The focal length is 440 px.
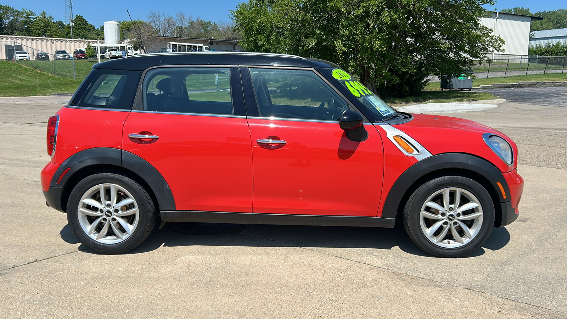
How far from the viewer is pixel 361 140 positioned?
3.76m

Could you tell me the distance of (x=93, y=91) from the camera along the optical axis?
4066 millimetres

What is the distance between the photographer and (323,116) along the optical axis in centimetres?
393

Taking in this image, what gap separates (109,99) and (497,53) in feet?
211

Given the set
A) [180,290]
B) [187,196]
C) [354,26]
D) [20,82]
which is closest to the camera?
[180,290]

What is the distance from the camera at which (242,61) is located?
13.1 ft

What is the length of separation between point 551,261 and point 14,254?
15.8 feet

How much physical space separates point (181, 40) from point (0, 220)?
65.1 metres

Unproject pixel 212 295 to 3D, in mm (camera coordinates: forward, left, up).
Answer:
(3283, 535, -1015)

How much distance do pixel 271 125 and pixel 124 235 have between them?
5.52 feet

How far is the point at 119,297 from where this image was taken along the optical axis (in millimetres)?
3229

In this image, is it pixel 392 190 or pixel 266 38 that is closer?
pixel 392 190

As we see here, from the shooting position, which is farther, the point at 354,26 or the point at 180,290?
the point at 354,26

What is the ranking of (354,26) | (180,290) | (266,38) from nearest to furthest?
(180,290)
(354,26)
(266,38)

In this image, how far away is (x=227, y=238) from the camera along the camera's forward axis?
4.46m

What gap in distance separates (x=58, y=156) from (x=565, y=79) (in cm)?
4021

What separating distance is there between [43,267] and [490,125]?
12511 mm

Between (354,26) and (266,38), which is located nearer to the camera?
(354,26)

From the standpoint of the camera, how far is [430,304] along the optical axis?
312 centimetres

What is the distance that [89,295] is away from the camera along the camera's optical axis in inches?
128

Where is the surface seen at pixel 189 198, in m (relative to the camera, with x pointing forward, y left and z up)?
(3.96, 0.85, -0.35)

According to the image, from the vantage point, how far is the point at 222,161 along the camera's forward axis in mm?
3828

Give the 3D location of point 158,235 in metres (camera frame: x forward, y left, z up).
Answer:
(4.56, 1.30, -0.79)
